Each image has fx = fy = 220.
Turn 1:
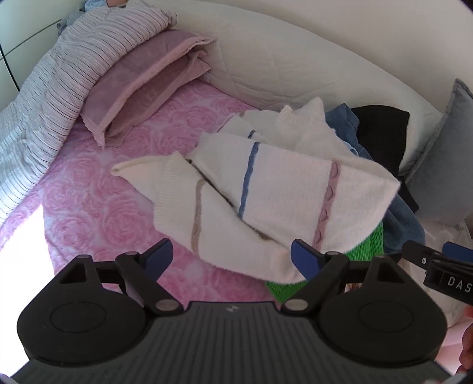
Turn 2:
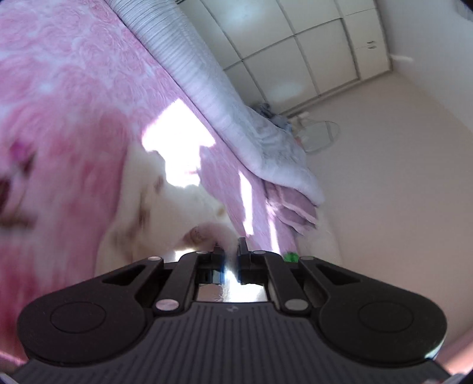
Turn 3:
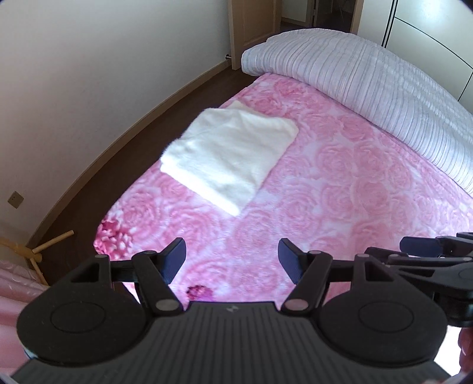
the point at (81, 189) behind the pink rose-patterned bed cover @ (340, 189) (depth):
25.8 inches
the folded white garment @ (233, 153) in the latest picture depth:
21.0 inches
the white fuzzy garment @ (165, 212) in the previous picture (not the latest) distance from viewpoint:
14.8 inches
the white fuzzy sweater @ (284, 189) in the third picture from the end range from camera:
13.7 inches
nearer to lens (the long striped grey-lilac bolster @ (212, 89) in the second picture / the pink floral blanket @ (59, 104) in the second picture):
the pink floral blanket
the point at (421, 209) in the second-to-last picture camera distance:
46.0 inches
